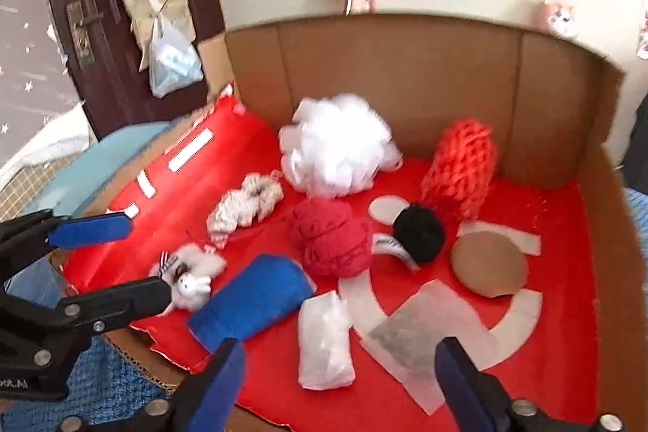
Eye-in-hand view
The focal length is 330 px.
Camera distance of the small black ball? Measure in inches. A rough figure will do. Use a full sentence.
The small black ball appears at a camera distance of 8 inches.
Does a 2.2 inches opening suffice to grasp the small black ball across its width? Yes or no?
Yes
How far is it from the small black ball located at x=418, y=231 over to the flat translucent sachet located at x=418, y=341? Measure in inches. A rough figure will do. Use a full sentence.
The real-world distance between the small black ball and the flat translucent sachet is approximately 3 inches.
